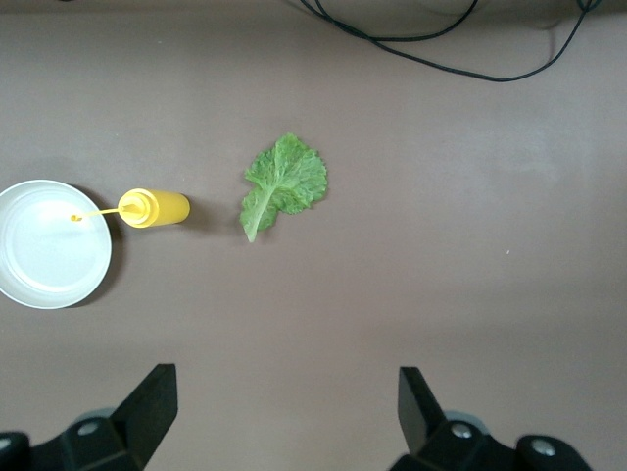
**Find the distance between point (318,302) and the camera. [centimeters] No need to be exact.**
The camera is 62 centimeters from point (318,302).

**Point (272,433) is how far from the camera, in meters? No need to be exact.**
The camera is 0.63 meters from point (272,433).

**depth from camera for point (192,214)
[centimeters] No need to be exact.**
Depth: 60 centimeters.

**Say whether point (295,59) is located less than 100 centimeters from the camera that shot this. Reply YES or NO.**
YES

